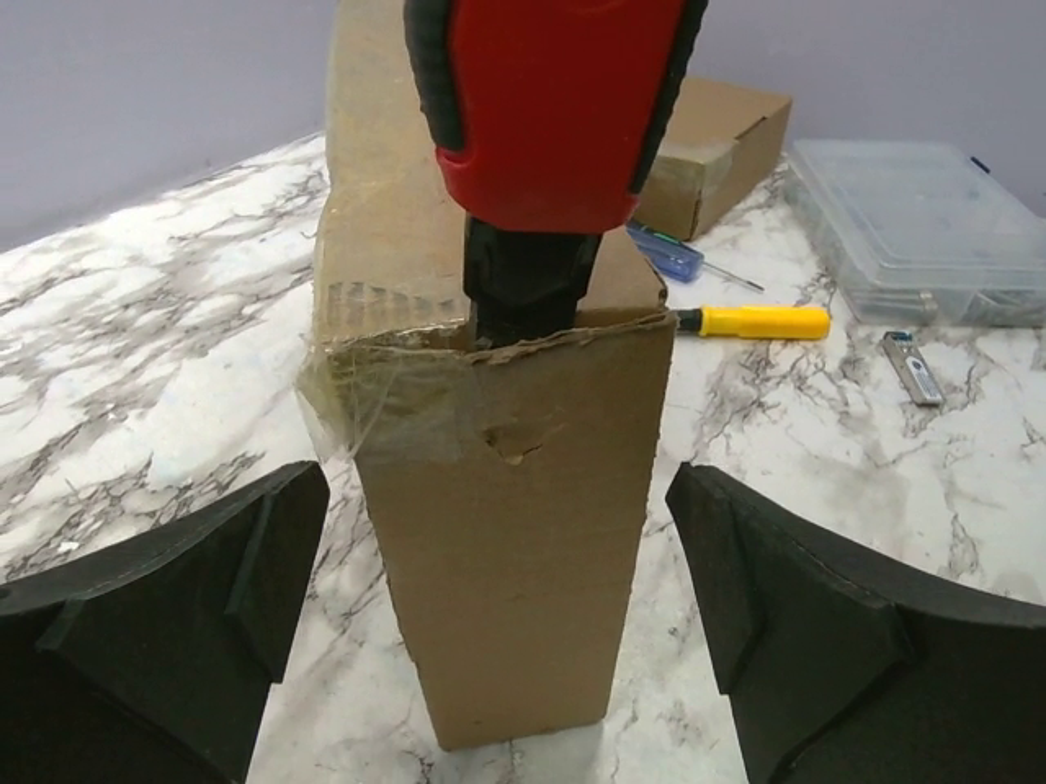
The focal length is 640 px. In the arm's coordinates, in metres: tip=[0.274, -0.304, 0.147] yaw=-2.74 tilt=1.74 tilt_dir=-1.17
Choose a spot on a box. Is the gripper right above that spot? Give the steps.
Box: at (507, 458)
Where the gripper would land: (509, 723)
Gap right in the picture ≈ 0.002 m
Gap up in the picture ≈ -0.013 m (as if seen from straight overhead; perspective puts the point's pixel above the landing spot)
Picture right, in the arm's axes = (cos(yaw), sin(yaw)) = (cos(-2.74), sin(-2.74)) = (-0.920, -0.391)
Picture up, in the arm's axes = (-sin(yaw), cos(yaw)) = (0.391, -0.920)
Move = gap right × picture right + gap up × picture up = 0.002 × (-0.920, -0.391) + (-0.013) × (0.391, -0.920) = (-0.007, 0.011) m
Goal = tip + move = (0.274, -0.304) + (-0.007, 0.011) = (0.267, -0.293) m
Length of the move = √((-0.007)² + 0.011²) = 0.013 m
Lined up (within 0.02 m)? 0.013 < 0.02, so yes
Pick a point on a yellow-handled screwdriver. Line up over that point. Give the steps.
Yellow-handled screwdriver: at (760, 322)
Where the gripper would land: (509, 723)
Gap right in the picture ≈ 0.151 m
Gap up in the picture ≈ 0.230 m
Picture right, in the arm's axes = (cos(yaw), sin(yaw)) = (cos(-2.74), sin(-2.74)) = (-0.920, -0.391)
Picture up, in the arm's axes = (-sin(yaw), cos(yaw)) = (0.391, -0.920)
Move = gap right × picture right + gap up × picture up = 0.151 × (-0.920, -0.391) + 0.230 × (0.391, -0.920) = (-0.049, -0.271) m
Goal = tip + move = (0.274, -0.304) + (-0.049, -0.271) = (0.225, -0.575) m
Length of the move = √((-0.049)² + (-0.271)²) = 0.275 m
Lined up already (within 0.02 m)? 0.275 ≥ 0.02, so no
